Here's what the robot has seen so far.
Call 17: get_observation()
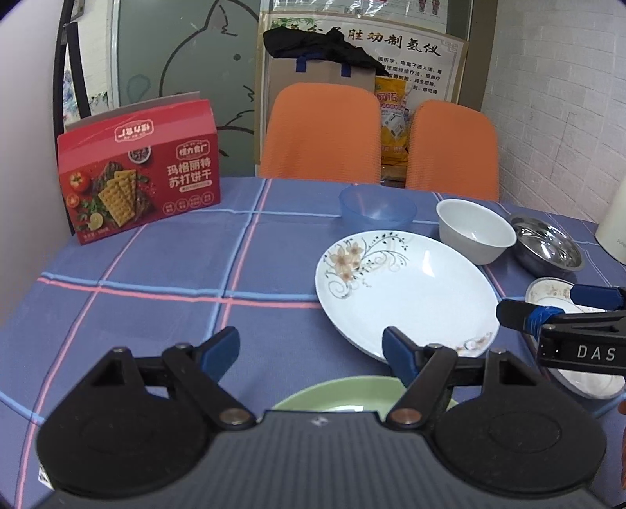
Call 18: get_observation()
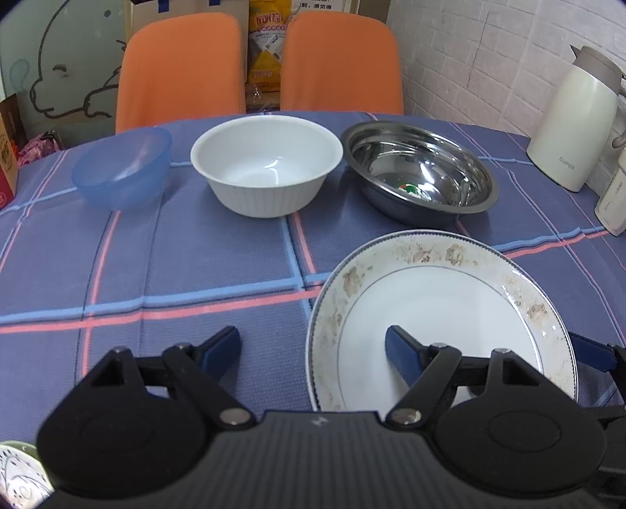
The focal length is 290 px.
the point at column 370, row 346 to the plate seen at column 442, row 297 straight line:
0.064 m
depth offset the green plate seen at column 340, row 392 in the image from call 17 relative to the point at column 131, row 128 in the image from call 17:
-0.103 m
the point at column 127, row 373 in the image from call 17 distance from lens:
0.071 m
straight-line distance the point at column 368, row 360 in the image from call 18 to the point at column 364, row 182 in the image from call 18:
0.131 m
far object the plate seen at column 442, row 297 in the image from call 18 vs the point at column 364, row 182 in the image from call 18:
the point at column 364, row 182 in the image from call 18
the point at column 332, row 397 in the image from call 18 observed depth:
0.124 m
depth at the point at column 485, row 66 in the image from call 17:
1.031 m
